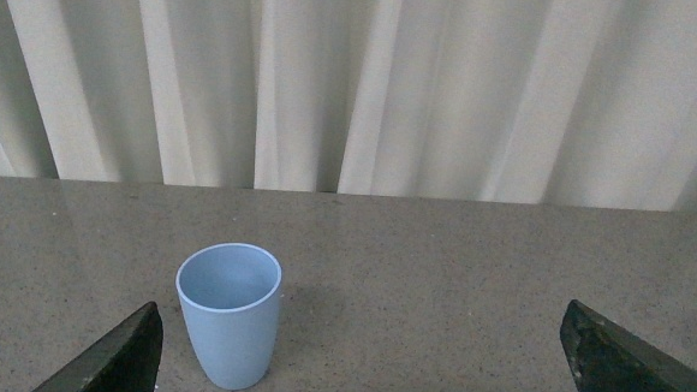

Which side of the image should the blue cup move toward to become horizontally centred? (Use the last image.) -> Right
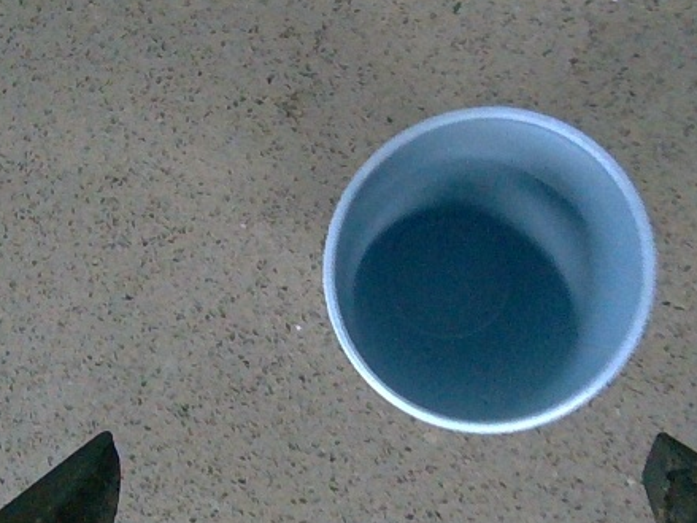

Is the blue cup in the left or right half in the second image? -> Right
